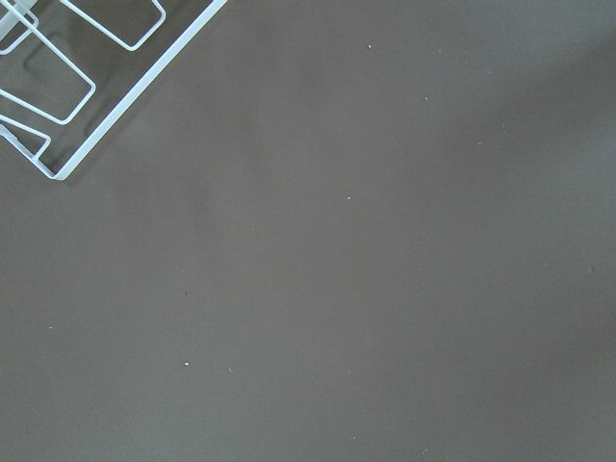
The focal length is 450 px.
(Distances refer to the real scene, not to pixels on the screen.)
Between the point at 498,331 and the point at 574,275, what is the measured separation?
3.16 inches

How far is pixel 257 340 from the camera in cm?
38.7

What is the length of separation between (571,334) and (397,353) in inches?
5.86

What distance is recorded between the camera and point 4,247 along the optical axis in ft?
1.288

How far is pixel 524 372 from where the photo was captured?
0.381 metres

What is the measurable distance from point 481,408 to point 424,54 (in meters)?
0.307

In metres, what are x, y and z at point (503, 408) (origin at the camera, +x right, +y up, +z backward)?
(0.167, -0.149, -0.382)

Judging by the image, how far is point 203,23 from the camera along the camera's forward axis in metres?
0.389

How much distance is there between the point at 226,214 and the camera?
0.388m

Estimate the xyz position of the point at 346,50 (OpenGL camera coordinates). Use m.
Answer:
(0.033, 0.158, -0.387)

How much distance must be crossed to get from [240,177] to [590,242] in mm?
305

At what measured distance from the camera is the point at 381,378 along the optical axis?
0.384 meters

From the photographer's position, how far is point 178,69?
1.280 feet

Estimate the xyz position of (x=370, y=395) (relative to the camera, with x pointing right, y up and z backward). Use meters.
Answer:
(0.053, -0.139, -0.385)

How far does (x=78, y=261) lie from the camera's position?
0.391 meters

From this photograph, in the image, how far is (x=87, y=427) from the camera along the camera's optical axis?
390 mm

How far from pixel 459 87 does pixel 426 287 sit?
0.174 metres

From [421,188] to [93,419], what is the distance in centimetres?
34.8
